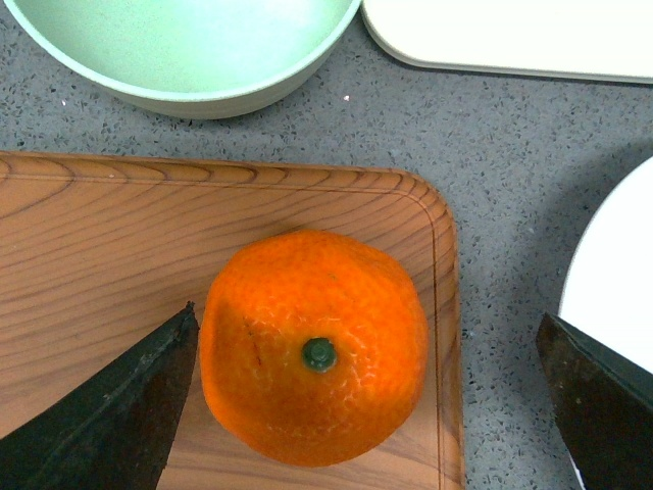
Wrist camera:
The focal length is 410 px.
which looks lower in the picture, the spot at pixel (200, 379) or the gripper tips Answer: the spot at pixel (200, 379)
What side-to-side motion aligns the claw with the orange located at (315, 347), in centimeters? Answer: left: 1.3
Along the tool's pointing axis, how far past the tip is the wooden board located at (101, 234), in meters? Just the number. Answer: 0.072
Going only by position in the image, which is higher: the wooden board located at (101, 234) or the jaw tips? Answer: the wooden board located at (101, 234)
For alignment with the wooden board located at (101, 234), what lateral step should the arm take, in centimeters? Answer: left: 10.4
